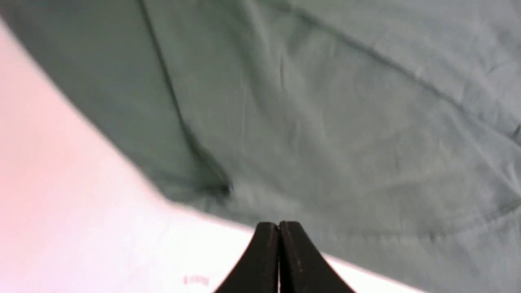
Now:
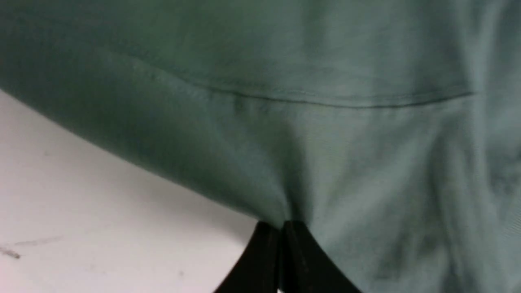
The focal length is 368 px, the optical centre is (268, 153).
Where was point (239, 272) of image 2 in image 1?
on the gripper
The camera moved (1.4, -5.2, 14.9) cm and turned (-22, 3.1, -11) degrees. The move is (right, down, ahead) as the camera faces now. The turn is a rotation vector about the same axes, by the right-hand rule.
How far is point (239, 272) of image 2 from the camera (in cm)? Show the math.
In image 1: it moves with the camera, so can't triangulate
Depth: about 8.4 cm
